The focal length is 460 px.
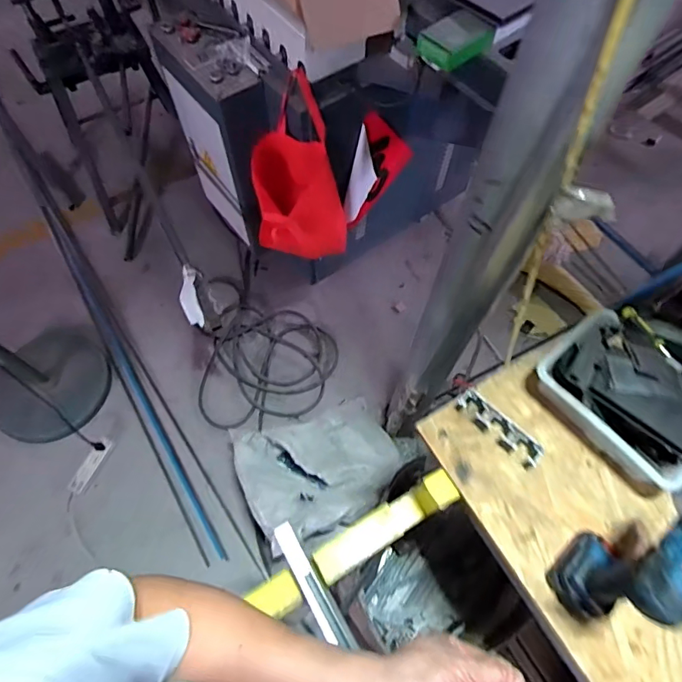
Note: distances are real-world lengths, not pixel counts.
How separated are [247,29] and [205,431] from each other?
4.094 feet

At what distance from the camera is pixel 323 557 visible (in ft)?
2.110

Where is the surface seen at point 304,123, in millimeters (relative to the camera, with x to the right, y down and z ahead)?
(-87, -520, 1108)

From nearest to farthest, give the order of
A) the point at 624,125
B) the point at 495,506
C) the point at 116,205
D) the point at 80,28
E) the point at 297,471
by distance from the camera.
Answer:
the point at 495,506, the point at 297,471, the point at 80,28, the point at 116,205, the point at 624,125

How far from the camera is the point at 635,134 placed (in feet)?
7.465

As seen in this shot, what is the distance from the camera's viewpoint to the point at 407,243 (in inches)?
74.42

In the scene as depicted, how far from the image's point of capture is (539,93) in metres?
0.459

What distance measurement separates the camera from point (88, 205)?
214.2 cm

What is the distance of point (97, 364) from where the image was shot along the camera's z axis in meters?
1.744

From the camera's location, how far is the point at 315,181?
3.913 feet

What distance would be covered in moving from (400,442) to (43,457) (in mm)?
1357

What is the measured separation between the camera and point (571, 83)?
431 millimetres

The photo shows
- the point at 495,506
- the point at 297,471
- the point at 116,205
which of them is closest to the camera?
the point at 495,506

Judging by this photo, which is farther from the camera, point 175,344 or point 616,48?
point 175,344

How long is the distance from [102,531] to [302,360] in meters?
0.908

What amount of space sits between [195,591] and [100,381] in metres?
1.519

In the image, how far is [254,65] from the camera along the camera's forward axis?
114.6 centimetres

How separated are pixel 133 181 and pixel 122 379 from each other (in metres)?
0.844

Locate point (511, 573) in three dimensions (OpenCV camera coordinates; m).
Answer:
(0.233, 0.318, 0.633)

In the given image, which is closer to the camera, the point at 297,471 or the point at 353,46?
the point at 353,46

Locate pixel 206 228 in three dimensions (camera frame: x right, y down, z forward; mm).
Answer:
(-563, -469, 1936)

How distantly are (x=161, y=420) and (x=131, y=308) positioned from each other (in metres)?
0.532

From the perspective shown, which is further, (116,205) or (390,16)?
(116,205)
